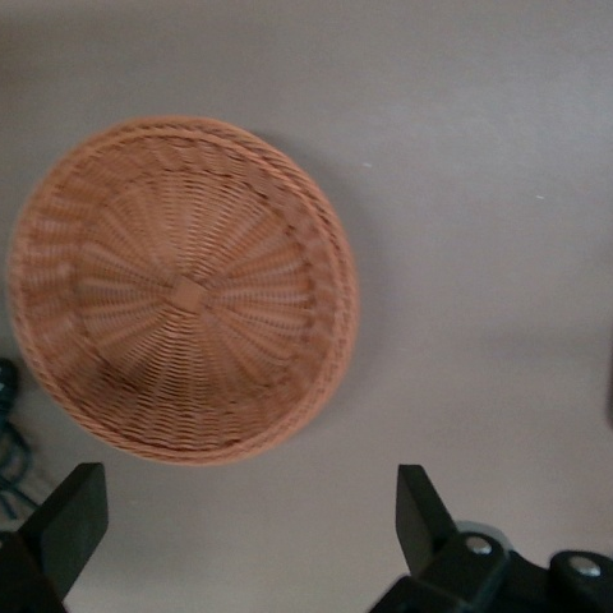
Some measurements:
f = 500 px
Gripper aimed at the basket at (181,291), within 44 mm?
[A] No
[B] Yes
A
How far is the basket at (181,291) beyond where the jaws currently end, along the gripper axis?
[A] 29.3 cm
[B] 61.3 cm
A
